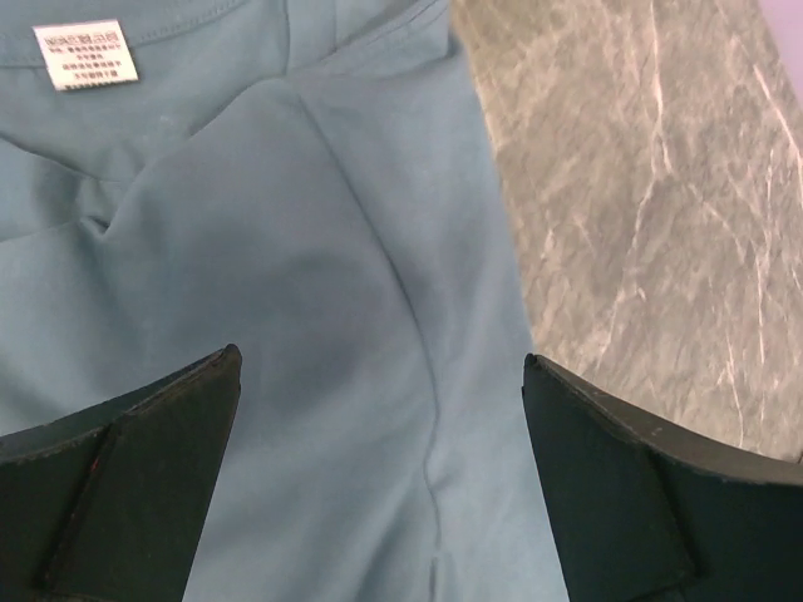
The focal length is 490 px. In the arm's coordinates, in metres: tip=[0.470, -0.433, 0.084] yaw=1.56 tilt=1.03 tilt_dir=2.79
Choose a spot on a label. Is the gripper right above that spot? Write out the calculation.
Label: at (88, 55)
Spot straight below the gripper: (312, 354)
Gap right in the picture ~ -0.084 m
Gap up in the picture ~ 0.103 m
Picture right, in the arm's axes = (cos(yaw), sin(yaw)) = (cos(1.56), sin(1.56)) = (0.011, 1.000)
Picture up, in the arm's axes = (-sin(yaw), cos(yaw)) = (-1.000, 0.011)
Move = gap right * picture right + gap up * picture up = -0.084 * (0.011, 1.000) + 0.103 * (-1.000, 0.011) = (-0.104, -0.083) m
Target = tip + move = (0.470, -0.433) + (-0.104, -0.083) = (0.366, -0.516) m
Length of the move = sqrt((-0.104)**2 + (-0.083)**2) = 0.133 m
Lined up (within 0.02 m)? 0.133 >= 0.02, so no
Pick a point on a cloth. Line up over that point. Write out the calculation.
Cloth: at (282, 197)
Spot straight below the gripper: (312, 354)
Gap right in the picture ~ -0.016 m
Gap up in the picture ~ 0.064 m
Picture right, in the arm's axes = (cos(yaw), sin(yaw)) = (cos(1.56), sin(1.56)) = (0.011, 1.000)
Picture up, in the arm's axes = (-sin(yaw), cos(yaw)) = (-1.000, 0.011)
Move = gap right * picture right + gap up * picture up = -0.016 * (0.011, 1.000) + 0.064 * (-1.000, 0.011) = (-0.064, -0.015) m
Target = tip + move = (0.470, -0.433) + (-0.064, -0.015) = (0.406, -0.448) m
Length of the move = sqrt((-0.064)**2 + (-0.015)**2) = 0.066 m
Already lined up (within 0.02 m)? 0.066 >= 0.02, so no
